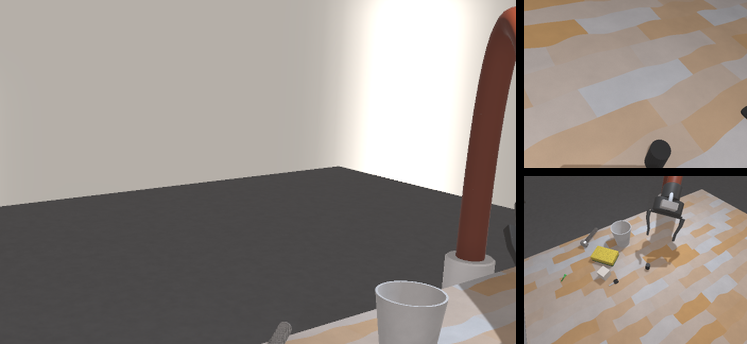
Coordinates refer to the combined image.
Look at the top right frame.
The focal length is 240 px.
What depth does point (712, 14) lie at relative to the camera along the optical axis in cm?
46.3

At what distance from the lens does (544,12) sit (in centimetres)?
36.2

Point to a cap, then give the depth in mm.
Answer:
[657, 155], 210 mm

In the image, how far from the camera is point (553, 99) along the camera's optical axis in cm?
26.2

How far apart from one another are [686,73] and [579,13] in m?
0.195

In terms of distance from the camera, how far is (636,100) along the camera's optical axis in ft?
0.919

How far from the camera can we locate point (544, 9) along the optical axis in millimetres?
367

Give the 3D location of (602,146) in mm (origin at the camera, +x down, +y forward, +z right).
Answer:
(60, 235, -31)

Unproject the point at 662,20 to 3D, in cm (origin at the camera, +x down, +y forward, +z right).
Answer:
(-11.3, 41.1, 4.8)

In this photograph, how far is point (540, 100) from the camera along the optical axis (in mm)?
258

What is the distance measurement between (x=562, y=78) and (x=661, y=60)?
0.136 metres

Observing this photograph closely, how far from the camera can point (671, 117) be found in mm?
272

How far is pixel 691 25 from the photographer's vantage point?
41.9 centimetres
